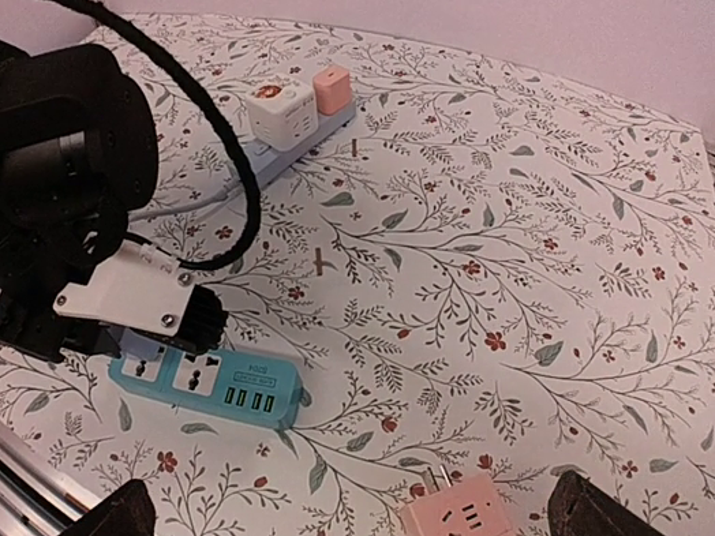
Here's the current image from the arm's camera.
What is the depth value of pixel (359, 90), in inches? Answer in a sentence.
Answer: The distance between the lens and pixel (359, 90) is 22.8 inches.
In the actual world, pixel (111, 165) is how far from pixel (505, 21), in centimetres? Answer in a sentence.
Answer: From pixel (111, 165) to pixel (505, 21) it is 60.3 centimetres.
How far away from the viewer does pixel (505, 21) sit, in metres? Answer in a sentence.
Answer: In camera coordinates, pixel (505, 21) has a depth of 0.573 metres.
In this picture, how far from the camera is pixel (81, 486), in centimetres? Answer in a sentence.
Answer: From the viewpoint of this photo, pixel (81, 486) is 31.3 centimetres away.
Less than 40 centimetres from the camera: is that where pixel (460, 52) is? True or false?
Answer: False.
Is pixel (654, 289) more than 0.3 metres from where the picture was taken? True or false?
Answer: True.
